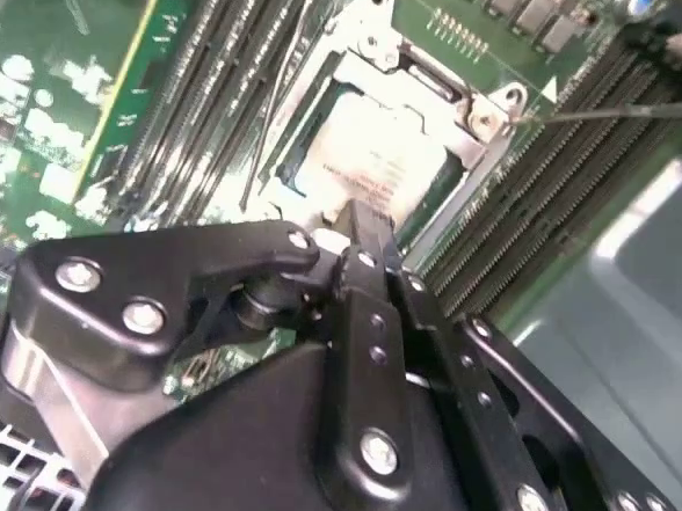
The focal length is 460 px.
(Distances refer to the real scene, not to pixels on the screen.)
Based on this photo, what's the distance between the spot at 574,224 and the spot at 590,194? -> ~1.3 cm.
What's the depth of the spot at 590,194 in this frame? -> ~17.5 cm.
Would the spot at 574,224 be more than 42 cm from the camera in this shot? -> No.
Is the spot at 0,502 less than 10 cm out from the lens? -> No.
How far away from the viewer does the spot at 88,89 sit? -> ~15.8 cm.
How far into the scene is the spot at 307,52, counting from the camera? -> ~15.3 cm.
